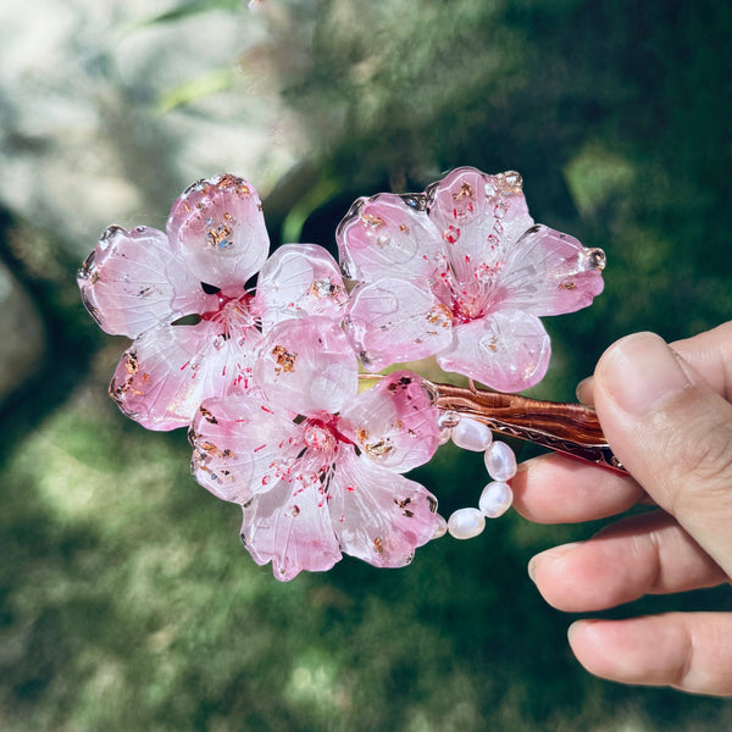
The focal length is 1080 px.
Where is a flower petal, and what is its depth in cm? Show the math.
Pixel: (179, 372)
Opposite edges: (112, 398), (260, 337)
Size in the image = √((260 - 112)² + (398 - 337)²) = 160 px
Real size ≈ 3.2 cm
Distance from the camera = focal length × real size / size in the image = 1080 × 3.2 / 160 = 21.6 cm
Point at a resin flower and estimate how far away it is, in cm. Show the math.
Pixel: (461, 278)
Opposite edges: (342, 264), (598, 293)
Size in the image = √((598 - 342)² + (293 - 264)²) = 258 px
Real size ≈ 5.2 cm
Distance from the camera = focal length × real size / size in the image = 1080 × 5.2 / 258 = 21.8 cm
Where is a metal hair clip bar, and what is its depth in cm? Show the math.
Pixel: (532, 421)
Opposite edges: (427, 387), (625, 470)
Size in the image = √((625 - 427)² + (470 - 387)²) = 215 px
Real size ≈ 4.6 cm
Distance from the camera = focal length × real size / size in the image = 1080 × 4.6 / 215 = 23.1 cm
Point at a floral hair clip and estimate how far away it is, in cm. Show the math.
Pixel: (320, 351)
Opposite edges: (122, 355), (547, 355)
Size in the image = 547 - 122 = 425 px
Real size ≈ 8.5 cm
Distance from the camera = focal length × real size / size in the image = 1080 × 8.5 / 425 = 21.6 cm
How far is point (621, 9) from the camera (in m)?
0.27
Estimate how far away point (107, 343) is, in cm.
25.8
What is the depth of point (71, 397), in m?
0.26
